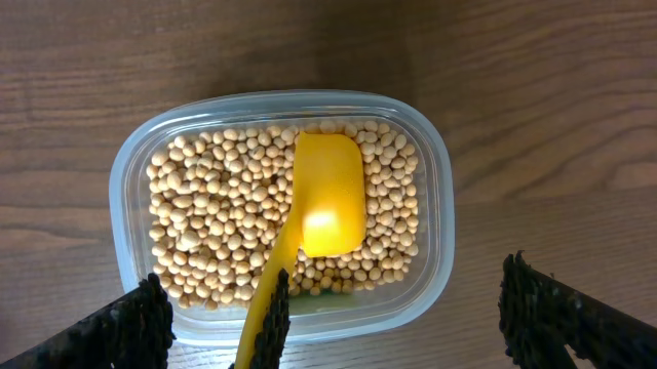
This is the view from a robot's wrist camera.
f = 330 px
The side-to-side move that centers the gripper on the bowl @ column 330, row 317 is 2 millimetres to the right.
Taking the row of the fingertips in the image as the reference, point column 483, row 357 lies below it.
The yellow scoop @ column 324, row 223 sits 61 millimetres from the gripper's fingertips.
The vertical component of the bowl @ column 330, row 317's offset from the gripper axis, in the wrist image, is 61 millimetres down.
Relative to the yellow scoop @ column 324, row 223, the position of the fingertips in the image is lower.
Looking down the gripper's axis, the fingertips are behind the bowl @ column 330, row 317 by 53 millimetres.
